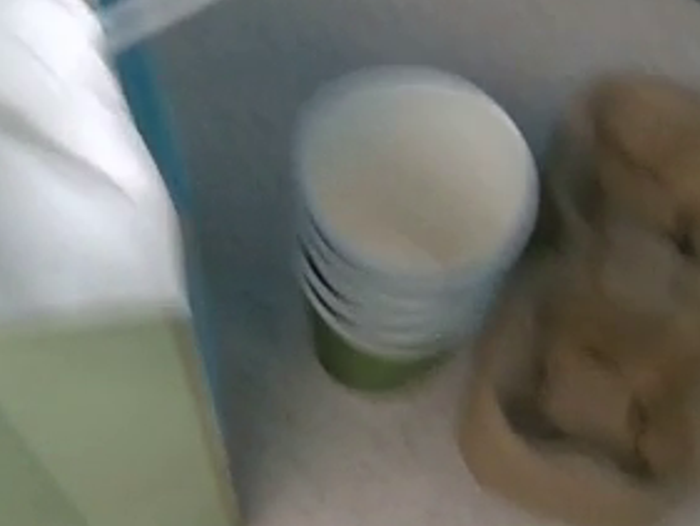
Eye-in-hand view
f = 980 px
The distance between the lens and point <494, 218> is thirty-seven centimetres.
The distance between the lens and point <516, 292> is forty-two centimetres.
Point <447, 208> lies at roughly forty centimetres from the camera.
The nearer to the camera, of point <183, 469> and point <389, 235>, is point <183, 469>.
